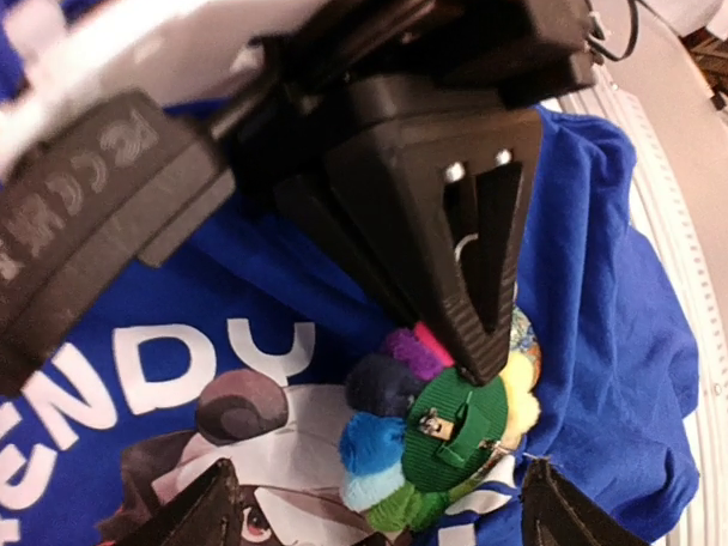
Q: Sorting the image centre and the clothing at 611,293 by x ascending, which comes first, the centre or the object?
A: The centre.
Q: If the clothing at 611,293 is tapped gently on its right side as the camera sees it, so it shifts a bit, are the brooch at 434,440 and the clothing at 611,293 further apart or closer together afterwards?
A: Closer together.
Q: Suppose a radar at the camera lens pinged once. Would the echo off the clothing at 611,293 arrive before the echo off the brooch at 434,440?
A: No.
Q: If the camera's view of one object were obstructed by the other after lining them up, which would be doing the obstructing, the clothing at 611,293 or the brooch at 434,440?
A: The brooch.
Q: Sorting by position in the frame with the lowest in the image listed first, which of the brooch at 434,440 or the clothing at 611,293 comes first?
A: The brooch.
